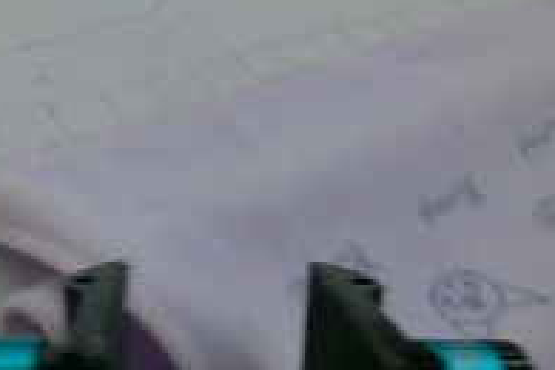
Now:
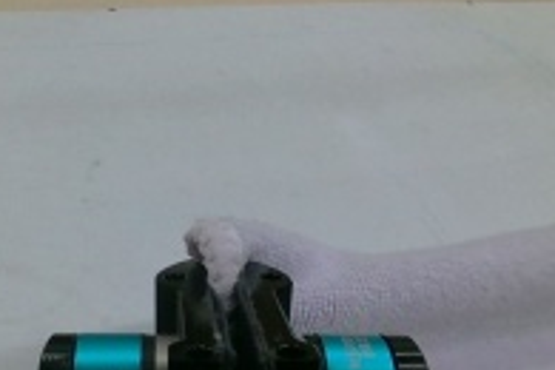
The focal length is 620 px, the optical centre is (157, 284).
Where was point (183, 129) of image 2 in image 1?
out of view
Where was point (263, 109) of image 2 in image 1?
out of view
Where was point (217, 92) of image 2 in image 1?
out of view
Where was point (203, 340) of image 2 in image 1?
on the gripper
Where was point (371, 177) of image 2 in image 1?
out of view
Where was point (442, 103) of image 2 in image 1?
out of view
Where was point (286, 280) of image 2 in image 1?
on the gripper
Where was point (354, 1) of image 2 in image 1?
out of view
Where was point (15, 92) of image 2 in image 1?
out of view
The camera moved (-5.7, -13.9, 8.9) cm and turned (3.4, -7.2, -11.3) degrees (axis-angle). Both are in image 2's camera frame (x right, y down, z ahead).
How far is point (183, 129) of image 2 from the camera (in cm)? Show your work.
In image 1: out of view, so can't triangulate
Depth ≈ 21.8 cm
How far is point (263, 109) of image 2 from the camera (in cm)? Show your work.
In image 1: out of view, so can't triangulate
Depth ≈ 23.4 cm
